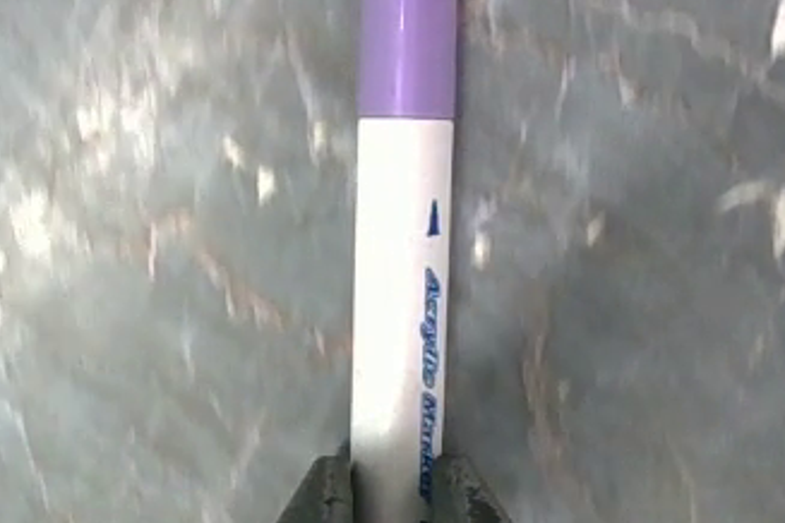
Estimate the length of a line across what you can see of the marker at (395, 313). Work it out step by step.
Real span ≈ 1.2 cm
Opposite edges: (355, 312), (446, 315)
Span in pixels = √((446 - 355)² + (315 - 312)²) = 91 px
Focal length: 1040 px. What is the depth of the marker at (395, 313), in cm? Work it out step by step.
Depth = focal length · real span / span in pixels = 1040 · 1.2 / 91 = 13.7 cm
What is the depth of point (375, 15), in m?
0.13
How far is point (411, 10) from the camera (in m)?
0.13
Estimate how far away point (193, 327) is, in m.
0.15
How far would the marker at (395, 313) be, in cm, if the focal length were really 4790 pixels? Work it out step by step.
Depth = focal length · real span / span in pixels = 4790 · 1.2 / 91 = 63.2 cm
